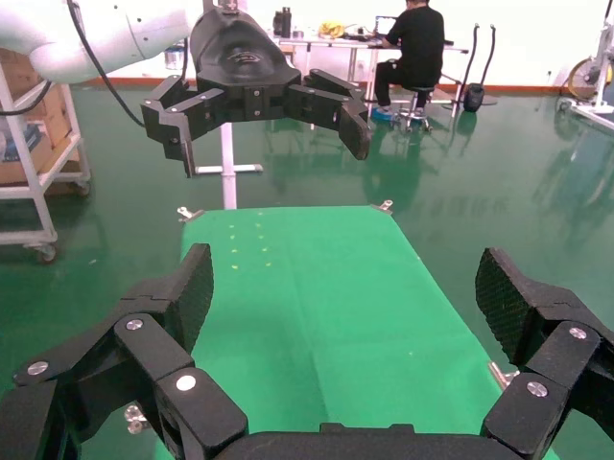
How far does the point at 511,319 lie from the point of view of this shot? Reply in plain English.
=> The point at 511,319 sits about 12.2 cm away.
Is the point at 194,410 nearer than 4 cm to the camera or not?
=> no
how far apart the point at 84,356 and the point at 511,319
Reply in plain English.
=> It comes to 11.4 cm.
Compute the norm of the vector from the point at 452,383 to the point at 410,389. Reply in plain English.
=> That's roughly 7.4 cm.
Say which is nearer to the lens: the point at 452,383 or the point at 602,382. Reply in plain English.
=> The point at 602,382 sits closer.
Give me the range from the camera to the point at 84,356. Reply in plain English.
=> It's about 9.3 cm away.
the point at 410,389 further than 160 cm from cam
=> no
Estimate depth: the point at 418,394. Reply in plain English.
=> About 64.7 cm from the camera.
